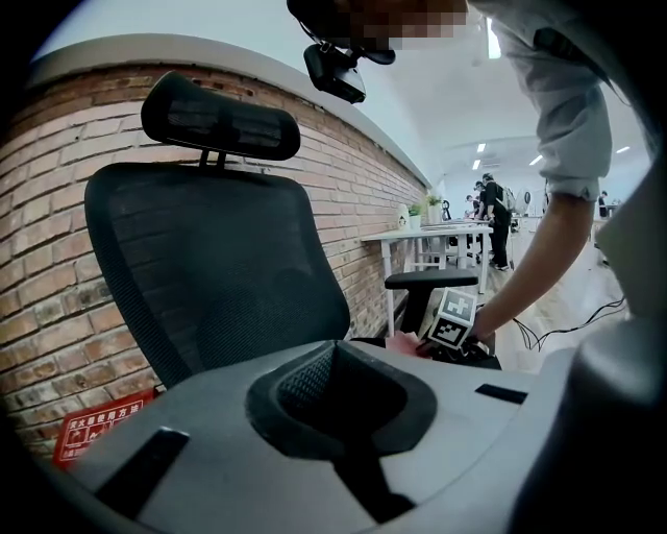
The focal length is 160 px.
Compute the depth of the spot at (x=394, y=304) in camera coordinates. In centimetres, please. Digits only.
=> 126.8
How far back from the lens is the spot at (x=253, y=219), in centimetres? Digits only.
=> 34.1
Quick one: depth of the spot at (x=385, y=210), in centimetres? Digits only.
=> 110.1
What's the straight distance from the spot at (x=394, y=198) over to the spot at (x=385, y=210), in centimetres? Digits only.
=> 25.1
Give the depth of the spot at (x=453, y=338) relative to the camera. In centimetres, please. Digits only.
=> 23.2
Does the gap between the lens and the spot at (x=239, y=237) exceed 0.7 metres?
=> no
